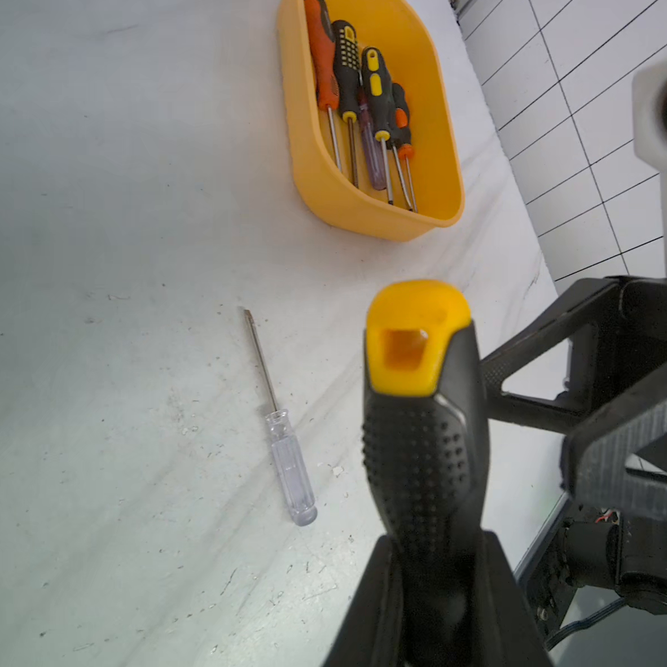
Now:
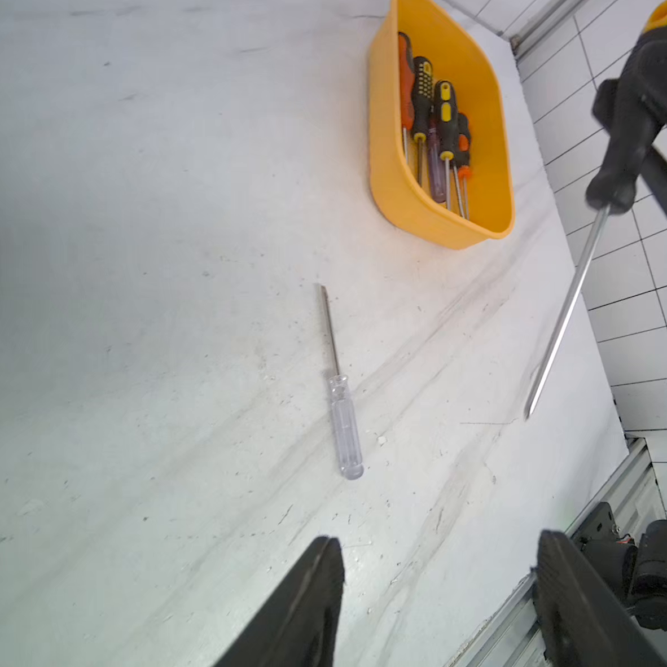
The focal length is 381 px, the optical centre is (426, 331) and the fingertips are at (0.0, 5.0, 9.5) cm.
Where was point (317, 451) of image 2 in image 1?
[260, 501]
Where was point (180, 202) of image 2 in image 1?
[43, 235]
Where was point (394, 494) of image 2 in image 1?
[357, 527]
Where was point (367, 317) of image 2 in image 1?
[306, 336]
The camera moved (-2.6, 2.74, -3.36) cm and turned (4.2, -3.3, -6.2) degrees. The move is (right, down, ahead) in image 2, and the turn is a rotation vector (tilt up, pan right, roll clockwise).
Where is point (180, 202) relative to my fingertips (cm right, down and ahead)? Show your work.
In image 1: (43, 235)
Lens distortion: small
With the camera's turn undone = (43, 235) rotated by (-4.2, 3.3, 6.2) degrees = (101, 232)
Disparity in x = 101 - 180 = -79 px
Pixels from centre = 101 - 426 = -325 px
Depth = (focal length · move right - pixels from centre · move ahead) / disparity = (381 · (-2.6) - (-325) · (-3.36)) / (-79) = (-990.6 - 1092) / (-79) = -2082.6 / (-79) = 26.4 cm
Right of the camera ≈ -17.2 cm
Down from the camera ≈ -8.4 cm
Offset = (right, down, depth) - fingertips = (-17.2, -8.4, 26.4) - (0.0, 5.0, 9.5) = (-17.2, -13.4, 16.9) cm
If I closed now, would that point be between the fingertips? no
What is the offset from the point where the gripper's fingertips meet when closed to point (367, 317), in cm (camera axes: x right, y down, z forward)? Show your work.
In image 1: (306, 336)
Lens distortion: small
With the camera's turn undone = (306, 336) rotated by (-4.2, 3.3, 6.2) degrees = (328, 352)
Disparity in x = 328 - 367 = -39 px
Pixels from centre = 328 - 426 = -98 px
Depth = (focal length · move right - pixels from centre · move ahead) / disparity = (381 · (-2.6) - (-98) · (-3.36)) / (-39) = (-990.6 - 329.28) / (-39) = -1319.88 / (-39) = 33.8 cm
Right of the camera ≈ -5.3 cm
Down from the camera ≈ -1.1 cm
Offset = (right, down, depth) - fingertips = (-5.3, -1.1, 33.8) - (0.0, 5.0, 9.5) = (-5.3, -6.1, 24.3) cm
If I closed now, would that point be between the fingertips? no
